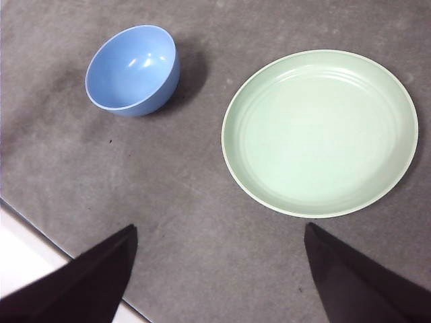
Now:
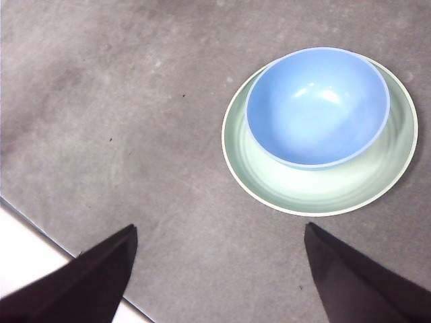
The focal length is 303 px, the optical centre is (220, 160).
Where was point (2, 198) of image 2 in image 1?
[2, 199]
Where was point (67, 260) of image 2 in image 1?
[66, 261]
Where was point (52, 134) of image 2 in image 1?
[52, 135]
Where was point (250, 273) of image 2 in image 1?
[249, 275]
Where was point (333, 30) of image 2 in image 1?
[333, 31]
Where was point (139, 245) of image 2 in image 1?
[138, 247]
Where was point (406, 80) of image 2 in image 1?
[406, 81]
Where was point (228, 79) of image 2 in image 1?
[228, 80]
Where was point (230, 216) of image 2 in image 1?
[230, 218]
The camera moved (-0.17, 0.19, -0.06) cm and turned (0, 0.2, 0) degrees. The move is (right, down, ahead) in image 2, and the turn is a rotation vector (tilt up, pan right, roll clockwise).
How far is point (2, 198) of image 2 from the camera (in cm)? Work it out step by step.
In image 1: (2, 199)
Lens distortion: small
Without the rotation = (2, 199) rotated by (0, -0.2, 0) degrees = (0, 199)
Parallax in x = 0 − 2 = -2 px, too small to triangulate
Estimated depth ≈ 45.4 cm
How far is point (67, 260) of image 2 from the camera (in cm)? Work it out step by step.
In image 1: (66, 261)
Lens distortion: small
Without the rotation = (66, 261) rotated by (0, -0.2, 0) degrees = (65, 261)
Parallax in x = 65 − 67 = -2 px, too small to triangulate
Estimated depth ≈ 38.1 cm
